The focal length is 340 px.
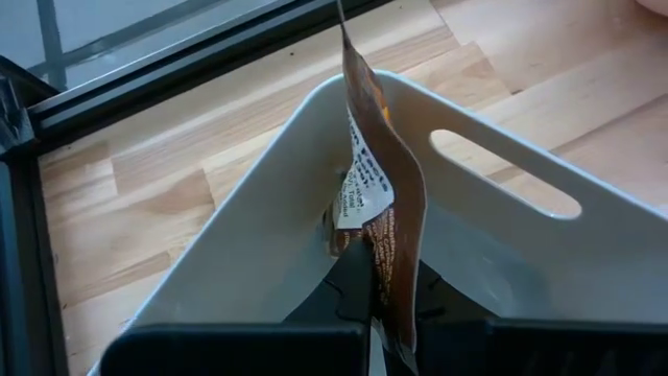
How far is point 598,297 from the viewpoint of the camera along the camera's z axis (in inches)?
5.20

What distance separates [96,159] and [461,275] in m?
0.234

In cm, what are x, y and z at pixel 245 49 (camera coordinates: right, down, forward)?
(-5.9, -9.1, 21.6)

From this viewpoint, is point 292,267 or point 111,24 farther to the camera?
point 111,24

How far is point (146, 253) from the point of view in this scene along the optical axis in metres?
0.196

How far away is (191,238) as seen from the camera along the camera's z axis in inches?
7.69

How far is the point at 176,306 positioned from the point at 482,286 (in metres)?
0.137

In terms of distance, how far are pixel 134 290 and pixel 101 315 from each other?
2.2 centimetres

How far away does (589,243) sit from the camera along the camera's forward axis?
12.2 cm

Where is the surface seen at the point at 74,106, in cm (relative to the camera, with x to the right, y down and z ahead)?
(-16.6, -5.4, 21.2)

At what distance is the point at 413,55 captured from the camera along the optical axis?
0.697 feet

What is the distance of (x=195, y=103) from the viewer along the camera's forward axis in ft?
0.727

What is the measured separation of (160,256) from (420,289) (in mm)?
173

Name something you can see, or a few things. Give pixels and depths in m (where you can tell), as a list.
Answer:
- white bin [491, 224]: 0.157 m
- brown food packet [375, 213]

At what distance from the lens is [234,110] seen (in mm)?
217

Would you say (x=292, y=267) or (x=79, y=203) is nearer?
(x=292, y=267)

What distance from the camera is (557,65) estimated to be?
0.199 meters
